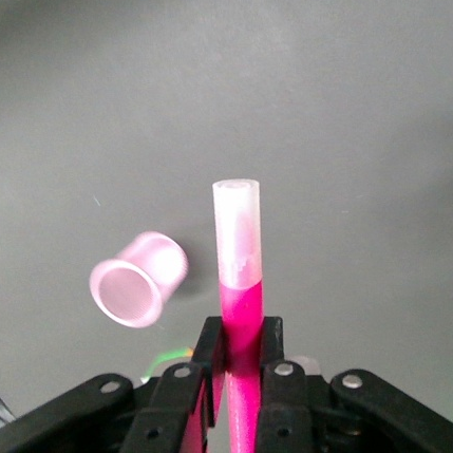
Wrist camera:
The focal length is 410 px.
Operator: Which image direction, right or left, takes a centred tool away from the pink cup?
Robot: Right.
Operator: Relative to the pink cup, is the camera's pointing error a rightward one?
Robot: Yes.
